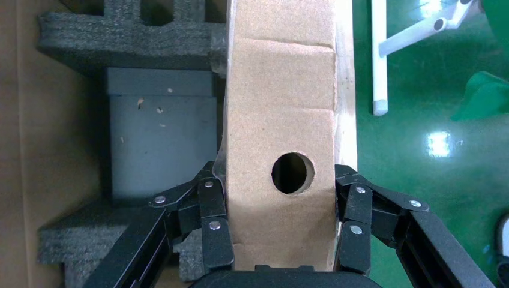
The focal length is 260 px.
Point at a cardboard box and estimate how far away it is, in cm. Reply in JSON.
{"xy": [281, 90], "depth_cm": 11.7}
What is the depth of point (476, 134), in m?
1.41
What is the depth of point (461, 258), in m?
0.08
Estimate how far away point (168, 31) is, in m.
0.33
